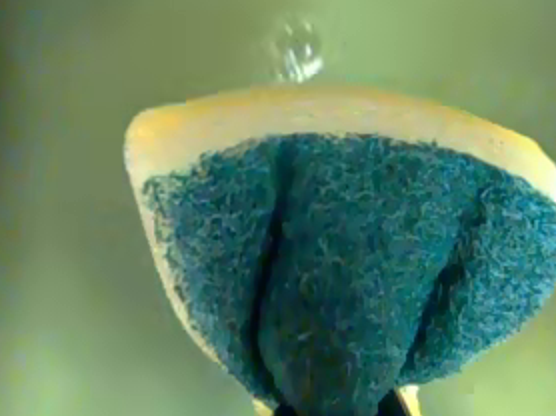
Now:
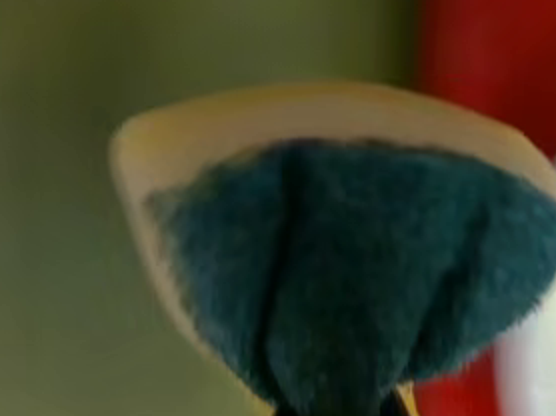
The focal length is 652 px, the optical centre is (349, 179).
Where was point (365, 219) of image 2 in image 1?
moved
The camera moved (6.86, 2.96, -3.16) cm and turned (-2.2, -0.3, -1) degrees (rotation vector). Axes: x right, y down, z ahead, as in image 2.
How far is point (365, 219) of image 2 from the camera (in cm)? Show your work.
Same point in image 1: it moved, so can't triangulate
Depth by eye ≈ 9.9 cm
